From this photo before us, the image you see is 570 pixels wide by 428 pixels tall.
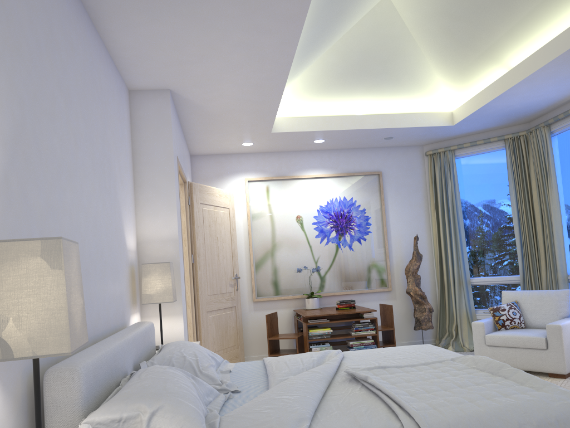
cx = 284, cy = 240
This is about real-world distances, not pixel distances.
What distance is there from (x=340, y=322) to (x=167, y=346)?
3.44 meters

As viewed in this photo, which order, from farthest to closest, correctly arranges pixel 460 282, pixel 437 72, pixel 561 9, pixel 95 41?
pixel 460 282 → pixel 437 72 → pixel 561 9 → pixel 95 41

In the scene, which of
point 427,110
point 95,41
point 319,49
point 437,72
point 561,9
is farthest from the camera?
point 427,110

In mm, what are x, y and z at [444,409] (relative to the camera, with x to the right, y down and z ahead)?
(570, 603, 1762)

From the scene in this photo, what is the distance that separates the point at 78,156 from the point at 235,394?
1.33 meters

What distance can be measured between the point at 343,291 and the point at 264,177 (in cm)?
166

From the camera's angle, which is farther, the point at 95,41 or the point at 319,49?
the point at 319,49

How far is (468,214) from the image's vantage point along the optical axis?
19.4ft

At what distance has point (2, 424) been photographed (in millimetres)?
1368

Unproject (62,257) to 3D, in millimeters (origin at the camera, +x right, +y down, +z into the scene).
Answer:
(-518, 40, 1146)

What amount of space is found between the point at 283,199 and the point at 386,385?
405cm

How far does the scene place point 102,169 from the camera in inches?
107

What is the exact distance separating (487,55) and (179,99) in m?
2.75

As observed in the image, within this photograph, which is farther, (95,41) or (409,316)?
(409,316)

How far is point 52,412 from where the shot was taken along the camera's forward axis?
1535 millimetres

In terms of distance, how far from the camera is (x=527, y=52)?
4.13m

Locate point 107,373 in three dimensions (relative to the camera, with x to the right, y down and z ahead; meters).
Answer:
(-0.67, 0.50, 1.86)

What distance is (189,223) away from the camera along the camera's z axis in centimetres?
490

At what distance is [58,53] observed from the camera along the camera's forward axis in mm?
2080

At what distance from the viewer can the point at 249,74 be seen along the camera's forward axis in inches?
141

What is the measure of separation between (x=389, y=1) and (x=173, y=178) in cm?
250

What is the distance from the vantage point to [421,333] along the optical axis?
6004mm

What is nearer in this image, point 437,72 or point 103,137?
point 103,137
